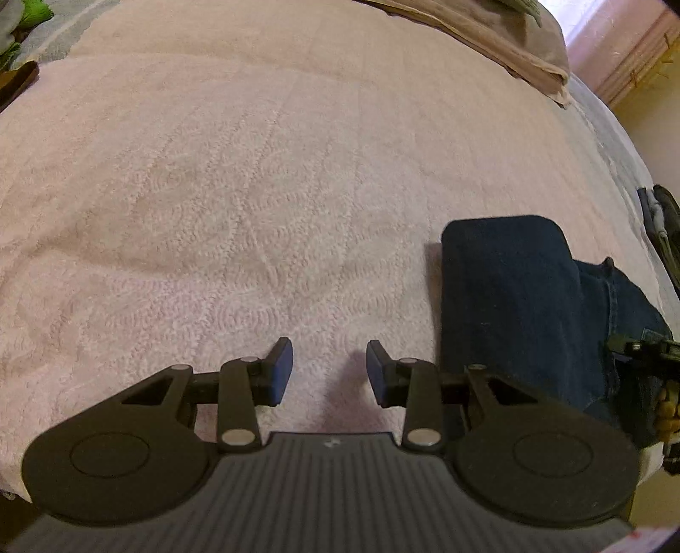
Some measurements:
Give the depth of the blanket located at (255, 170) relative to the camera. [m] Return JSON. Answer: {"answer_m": 0.211}
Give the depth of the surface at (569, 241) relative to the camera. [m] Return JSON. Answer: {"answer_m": 0.313}
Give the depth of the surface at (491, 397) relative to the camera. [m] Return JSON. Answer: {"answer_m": 0.075}
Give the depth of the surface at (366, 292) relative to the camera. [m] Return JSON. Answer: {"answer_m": 0.195}
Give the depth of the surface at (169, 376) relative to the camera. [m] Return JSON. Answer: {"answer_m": 0.087}
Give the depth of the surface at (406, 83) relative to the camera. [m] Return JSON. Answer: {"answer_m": 0.337}
